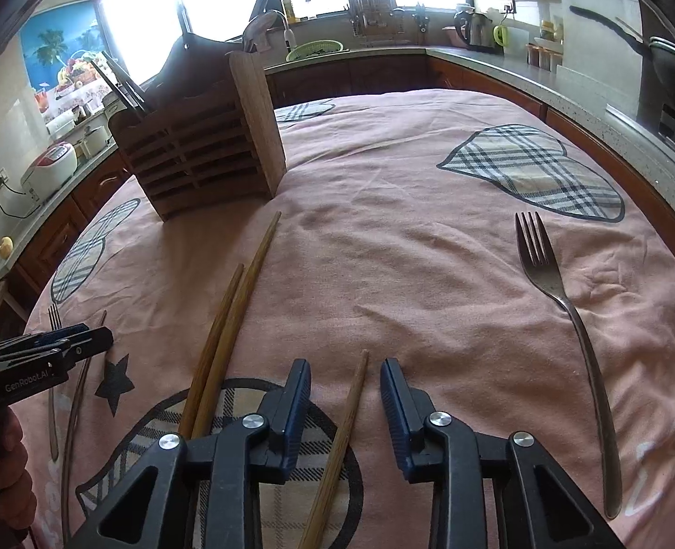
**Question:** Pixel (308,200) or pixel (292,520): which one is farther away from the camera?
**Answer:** pixel (308,200)

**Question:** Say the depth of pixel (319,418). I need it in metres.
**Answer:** 0.107

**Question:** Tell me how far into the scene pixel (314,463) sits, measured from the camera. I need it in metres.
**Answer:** 0.095

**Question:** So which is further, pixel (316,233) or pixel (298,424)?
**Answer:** pixel (316,233)

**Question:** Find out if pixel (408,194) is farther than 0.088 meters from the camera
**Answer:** yes

